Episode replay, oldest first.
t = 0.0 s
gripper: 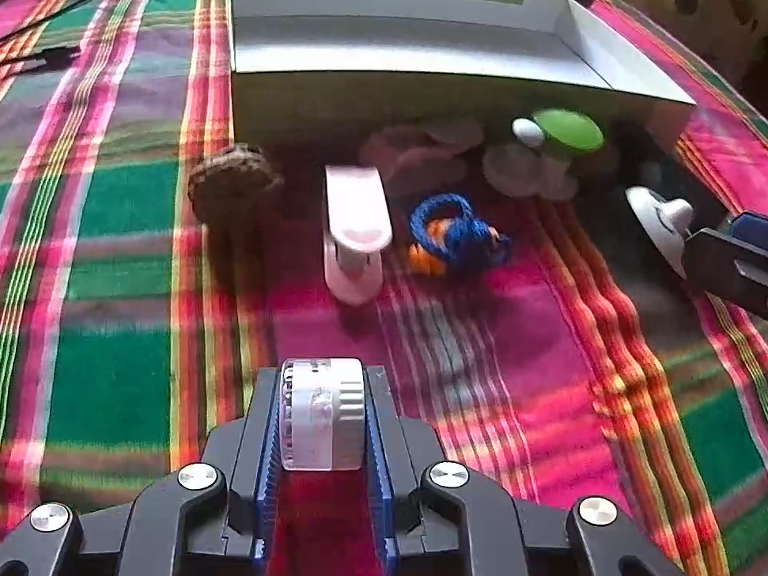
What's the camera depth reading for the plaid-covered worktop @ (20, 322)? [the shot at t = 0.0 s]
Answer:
5.4 in
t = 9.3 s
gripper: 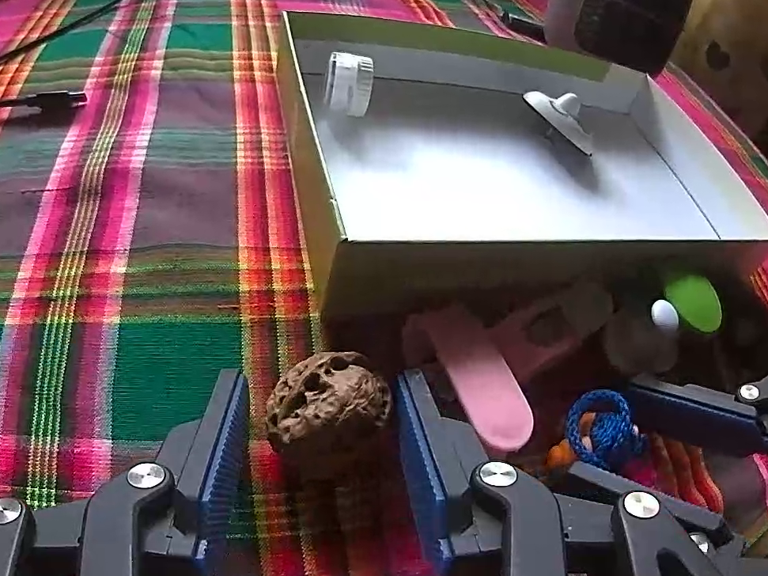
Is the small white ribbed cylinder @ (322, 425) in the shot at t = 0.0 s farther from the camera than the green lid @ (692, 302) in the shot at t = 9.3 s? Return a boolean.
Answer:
false
